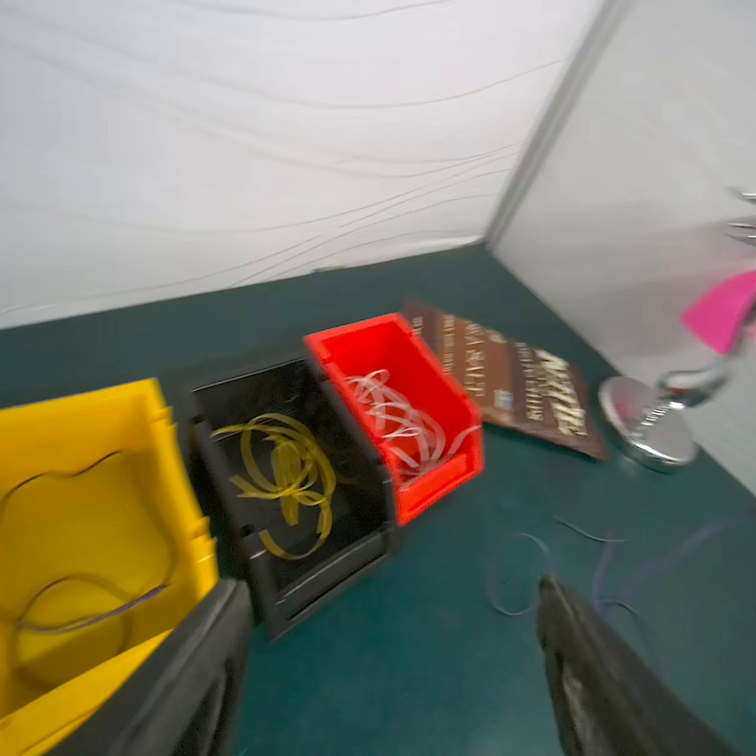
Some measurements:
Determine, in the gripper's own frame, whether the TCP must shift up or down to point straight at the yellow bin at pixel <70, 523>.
down

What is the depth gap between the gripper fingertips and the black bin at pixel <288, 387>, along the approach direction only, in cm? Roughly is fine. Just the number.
29

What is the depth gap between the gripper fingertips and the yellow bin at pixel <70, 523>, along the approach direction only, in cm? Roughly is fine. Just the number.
17

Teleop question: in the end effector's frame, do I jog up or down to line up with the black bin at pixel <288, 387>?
down

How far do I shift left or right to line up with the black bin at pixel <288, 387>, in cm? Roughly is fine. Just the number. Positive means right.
-10

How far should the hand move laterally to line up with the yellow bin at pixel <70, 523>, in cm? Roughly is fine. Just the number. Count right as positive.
-24

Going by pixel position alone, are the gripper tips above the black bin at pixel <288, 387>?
no

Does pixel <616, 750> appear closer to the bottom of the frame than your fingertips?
yes

